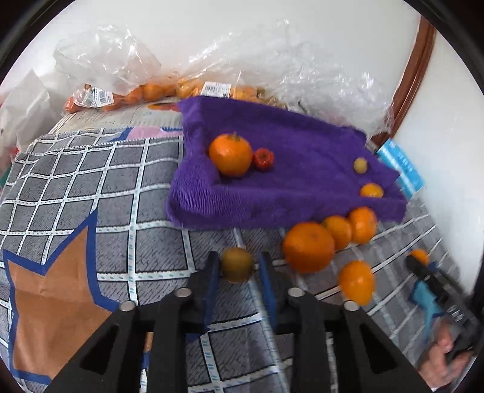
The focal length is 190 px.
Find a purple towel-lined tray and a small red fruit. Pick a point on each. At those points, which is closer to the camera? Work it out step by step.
Purple towel-lined tray: pixel (256, 208), depth ≈ 13.8 cm
Small red fruit: pixel (263, 159), depth ≈ 18.9 cm
Depths: 13.8 < 18.9
Closer: purple towel-lined tray
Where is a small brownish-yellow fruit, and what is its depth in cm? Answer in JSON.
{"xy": [237, 266], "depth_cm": 10.8}
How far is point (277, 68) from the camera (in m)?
0.305
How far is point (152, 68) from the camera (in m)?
0.221
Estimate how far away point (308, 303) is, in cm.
6.5
